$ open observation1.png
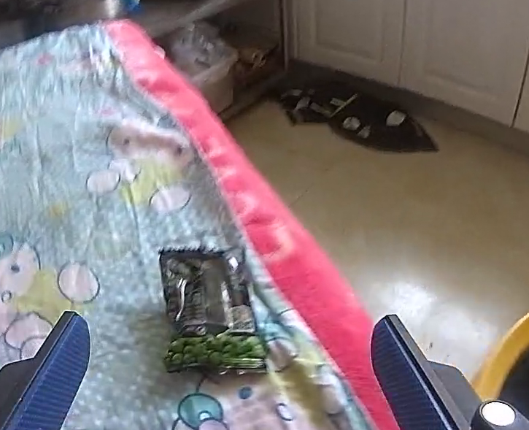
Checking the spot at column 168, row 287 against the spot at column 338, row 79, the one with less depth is the spot at column 168, row 287.
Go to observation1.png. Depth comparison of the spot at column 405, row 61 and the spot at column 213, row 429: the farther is the spot at column 405, row 61.
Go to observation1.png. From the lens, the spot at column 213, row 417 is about 198 mm away.
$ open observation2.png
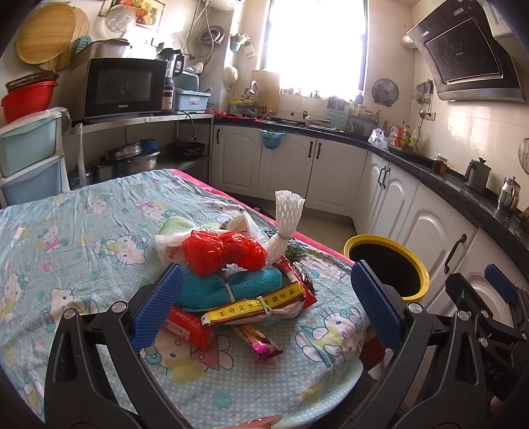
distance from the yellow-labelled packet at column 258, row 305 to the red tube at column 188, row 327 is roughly 85 mm
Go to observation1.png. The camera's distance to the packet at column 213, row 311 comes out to 221 mm.
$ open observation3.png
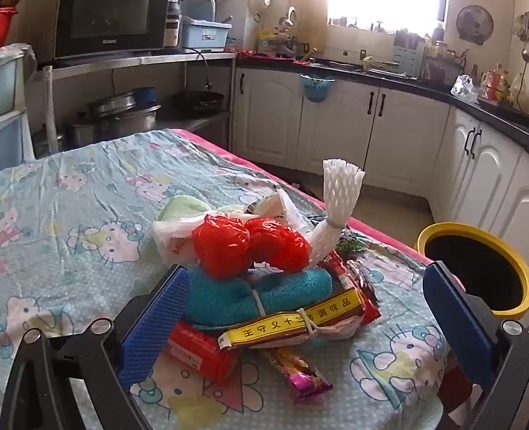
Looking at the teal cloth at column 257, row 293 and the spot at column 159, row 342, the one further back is the teal cloth at column 257, row 293.
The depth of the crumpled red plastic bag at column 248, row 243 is 253 mm.
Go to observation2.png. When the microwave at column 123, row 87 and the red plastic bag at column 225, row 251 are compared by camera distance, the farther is the microwave.
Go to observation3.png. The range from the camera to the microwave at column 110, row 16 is 606 mm.
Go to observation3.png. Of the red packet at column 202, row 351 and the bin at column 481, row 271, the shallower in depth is the red packet.
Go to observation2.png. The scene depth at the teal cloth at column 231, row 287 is 249 mm.
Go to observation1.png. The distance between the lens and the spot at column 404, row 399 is 93 mm.
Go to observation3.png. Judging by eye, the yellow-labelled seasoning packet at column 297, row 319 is 228 mm from the camera.
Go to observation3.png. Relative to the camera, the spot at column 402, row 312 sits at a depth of 276 mm.
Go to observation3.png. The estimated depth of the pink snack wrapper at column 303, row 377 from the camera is 195 mm.
